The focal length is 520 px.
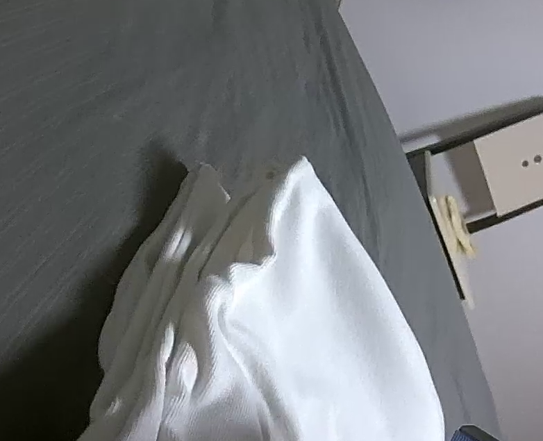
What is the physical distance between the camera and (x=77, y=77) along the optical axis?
0.680 ft

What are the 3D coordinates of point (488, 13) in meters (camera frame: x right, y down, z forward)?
(0.686, -0.698, 1.520)

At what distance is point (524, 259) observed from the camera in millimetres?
1866

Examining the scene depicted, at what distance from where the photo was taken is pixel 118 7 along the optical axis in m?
0.25

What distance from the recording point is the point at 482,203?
1747 millimetres

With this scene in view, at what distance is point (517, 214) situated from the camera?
5.664 ft

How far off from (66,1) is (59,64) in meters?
0.04

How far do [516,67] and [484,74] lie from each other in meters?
0.12

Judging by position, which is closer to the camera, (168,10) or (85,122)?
(85,122)

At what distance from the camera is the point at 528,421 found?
2.25 m

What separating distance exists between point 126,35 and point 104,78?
3.8cm

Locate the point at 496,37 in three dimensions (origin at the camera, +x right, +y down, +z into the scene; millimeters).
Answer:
(719, -625, 1549)

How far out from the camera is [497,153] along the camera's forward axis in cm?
164.2

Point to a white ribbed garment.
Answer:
(282, 380)

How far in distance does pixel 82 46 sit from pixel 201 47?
10.7 cm

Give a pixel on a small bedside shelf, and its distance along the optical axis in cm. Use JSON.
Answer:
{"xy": [518, 171], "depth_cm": 166.3}

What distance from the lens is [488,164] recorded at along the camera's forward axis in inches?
65.35
